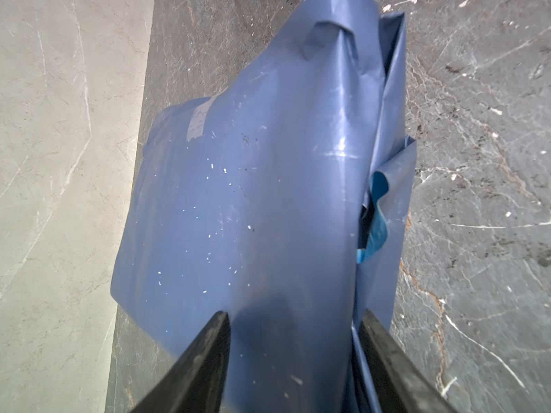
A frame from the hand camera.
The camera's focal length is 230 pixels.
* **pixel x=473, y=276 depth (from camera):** 105 mm
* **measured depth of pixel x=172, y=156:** 173 mm
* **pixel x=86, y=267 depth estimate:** 391 mm
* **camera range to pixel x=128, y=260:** 193 mm
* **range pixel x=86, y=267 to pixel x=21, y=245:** 79 mm
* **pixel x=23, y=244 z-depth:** 349 mm
